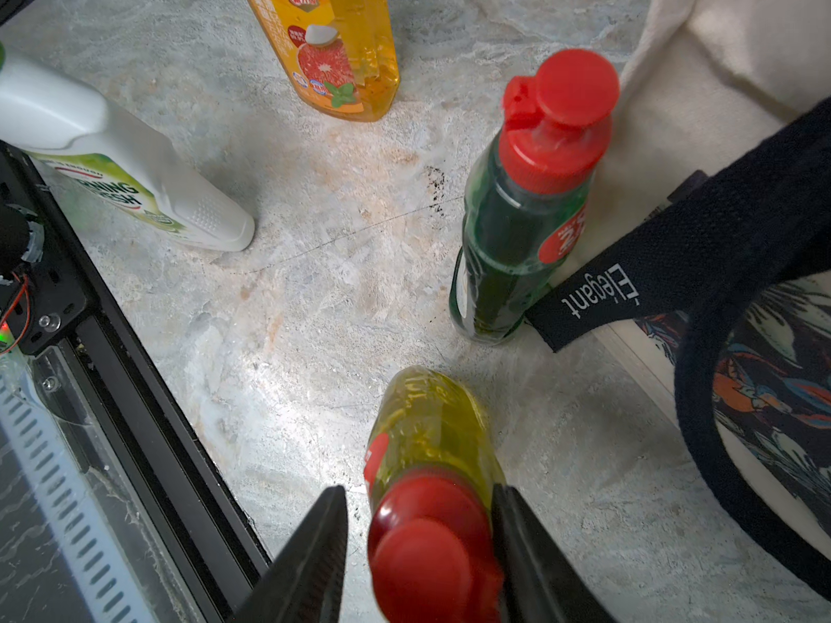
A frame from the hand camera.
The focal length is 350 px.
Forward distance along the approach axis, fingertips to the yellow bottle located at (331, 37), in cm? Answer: 23.4 cm
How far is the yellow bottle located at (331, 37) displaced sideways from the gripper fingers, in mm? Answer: left 59 mm
